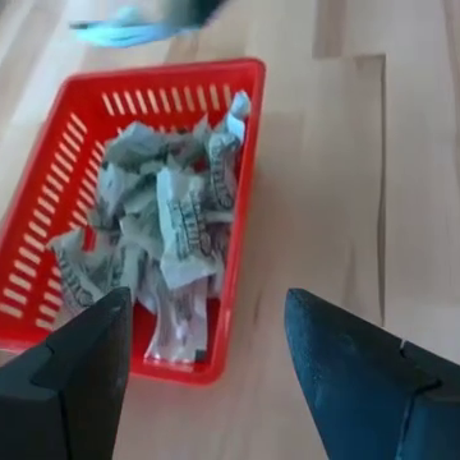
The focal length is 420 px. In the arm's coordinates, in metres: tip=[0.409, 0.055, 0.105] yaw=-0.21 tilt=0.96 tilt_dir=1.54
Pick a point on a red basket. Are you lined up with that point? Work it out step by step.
Red basket: pixel (161, 96)
Where the gripper would land if lowered straight down: (231, 351)
Gap right in the image ≈ -0.028 m
Gap up in the image ≈ 0.143 m
Image right, in the arm's axes = (cos(yaw), sin(yaw)) = (cos(-0.21), sin(-0.21)) = (0.978, -0.208)
Image up, in the arm's axes = (-sin(yaw), cos(yaw)) = (0.208, 0.978)
Move = gap right × image right + gap up × image up = -0.028 × (0.978, -0.208) + 0.143 × (0.208, 0.978) = (0.002, 0.146) m
New position = tip + move = (0.409, 0.055) + (0.002, 0.146) = (0.411, 0.201) m
Distance to move = √(0.002² + 0.146²) = 0.146 m
Lined up (within 0.02 m)? 0.146 ≥ 0.02, so no
